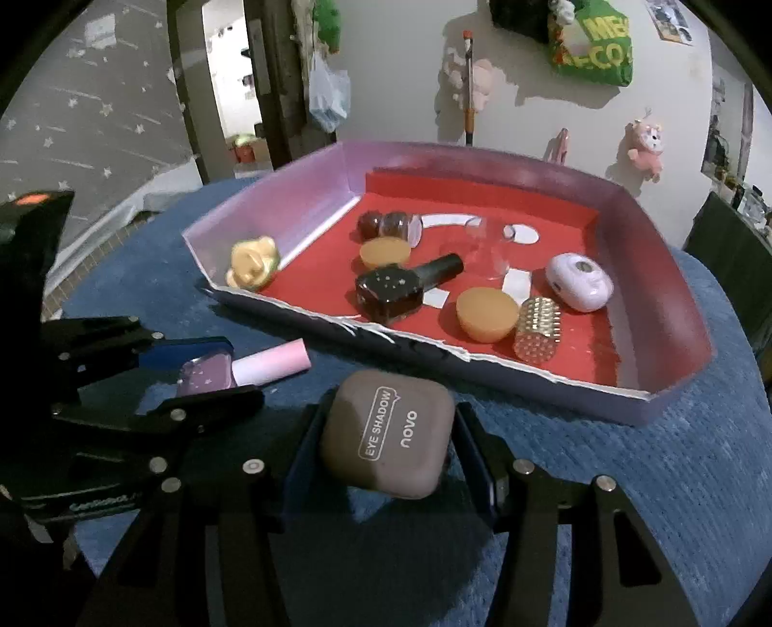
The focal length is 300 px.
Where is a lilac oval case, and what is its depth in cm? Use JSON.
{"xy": [579, 282], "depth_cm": 16.1}
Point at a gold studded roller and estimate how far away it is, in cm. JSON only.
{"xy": [537, 328], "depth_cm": 14.0}
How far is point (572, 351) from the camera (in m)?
0.153
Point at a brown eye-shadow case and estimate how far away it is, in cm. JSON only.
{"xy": [389, 433], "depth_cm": 10.0}
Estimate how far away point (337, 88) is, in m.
0.689
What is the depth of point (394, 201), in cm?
29.8
